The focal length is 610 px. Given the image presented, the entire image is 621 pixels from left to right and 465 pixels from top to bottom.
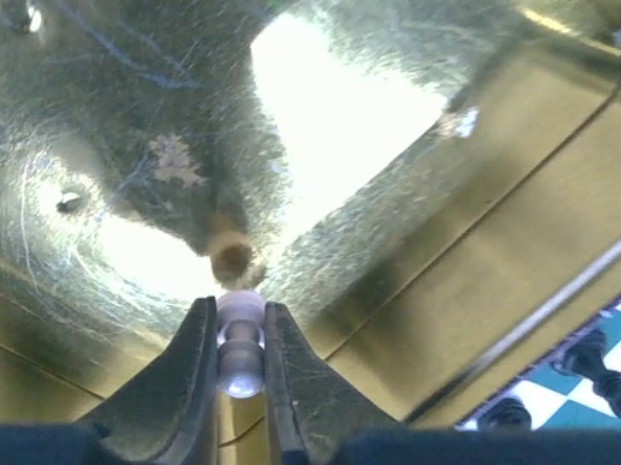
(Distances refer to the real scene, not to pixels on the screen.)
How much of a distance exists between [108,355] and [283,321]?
0.08 meters

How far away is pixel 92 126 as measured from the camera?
0.14 metres

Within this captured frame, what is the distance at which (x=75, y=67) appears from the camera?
13.5 cm

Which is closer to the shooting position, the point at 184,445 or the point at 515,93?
the point at 184,445

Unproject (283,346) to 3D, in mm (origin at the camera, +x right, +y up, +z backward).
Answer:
(-5, -20, -107)

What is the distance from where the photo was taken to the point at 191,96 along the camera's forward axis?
14.5 centimetres

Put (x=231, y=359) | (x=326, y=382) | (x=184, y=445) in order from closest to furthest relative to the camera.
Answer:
1. (x=184, y=445)
2. (x=326, y=382)
3. (x=231, y=359)

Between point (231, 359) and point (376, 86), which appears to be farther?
point (376, 86)

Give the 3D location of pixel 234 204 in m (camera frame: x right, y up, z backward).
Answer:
(-0.021, 0.008, -0.161)

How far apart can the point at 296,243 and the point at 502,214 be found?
55mm

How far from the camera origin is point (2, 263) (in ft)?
0.51

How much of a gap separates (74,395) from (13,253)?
0.140 ft

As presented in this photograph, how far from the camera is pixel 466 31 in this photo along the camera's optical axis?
152 mm

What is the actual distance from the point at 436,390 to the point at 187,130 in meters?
0.09

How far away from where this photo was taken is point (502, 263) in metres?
0.15

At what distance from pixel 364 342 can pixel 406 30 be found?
8.3cm

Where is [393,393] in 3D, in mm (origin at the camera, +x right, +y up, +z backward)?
(20, -40, -153)

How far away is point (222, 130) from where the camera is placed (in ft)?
0.49

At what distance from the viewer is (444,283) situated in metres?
0.16

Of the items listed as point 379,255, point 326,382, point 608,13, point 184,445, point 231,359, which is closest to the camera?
point 184,445

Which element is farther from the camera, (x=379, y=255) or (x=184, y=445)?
(x=379, y=255)

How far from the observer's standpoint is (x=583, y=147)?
0.16 m

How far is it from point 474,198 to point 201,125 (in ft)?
0.25
